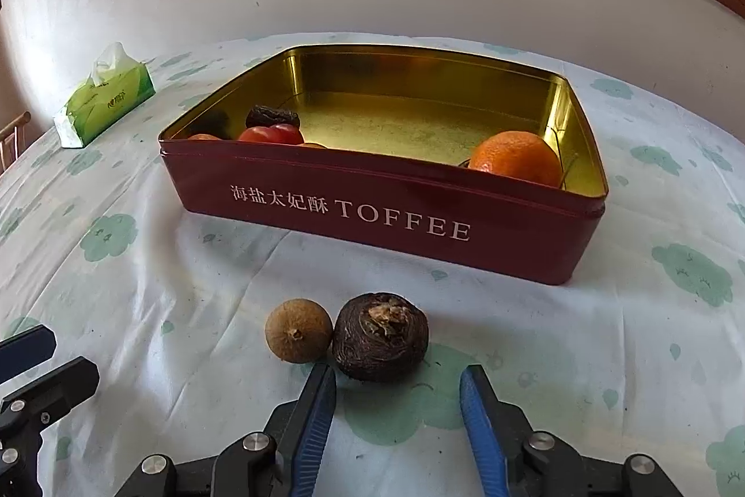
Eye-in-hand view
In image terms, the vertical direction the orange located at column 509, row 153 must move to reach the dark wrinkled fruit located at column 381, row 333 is down.
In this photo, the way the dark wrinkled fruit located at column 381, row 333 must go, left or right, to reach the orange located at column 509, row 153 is right.
